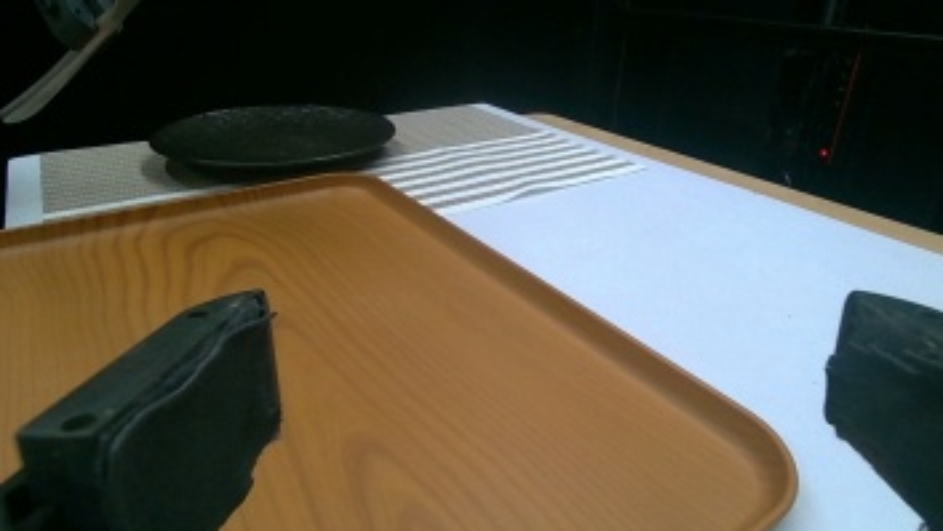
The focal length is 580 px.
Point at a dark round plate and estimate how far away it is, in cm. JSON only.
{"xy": [268, 137], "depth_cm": 55.7}
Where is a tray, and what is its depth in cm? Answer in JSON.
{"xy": [503, 454], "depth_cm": 21.1}
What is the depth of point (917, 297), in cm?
33.6
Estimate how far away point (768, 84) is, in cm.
143.4
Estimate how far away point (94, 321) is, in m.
0.278
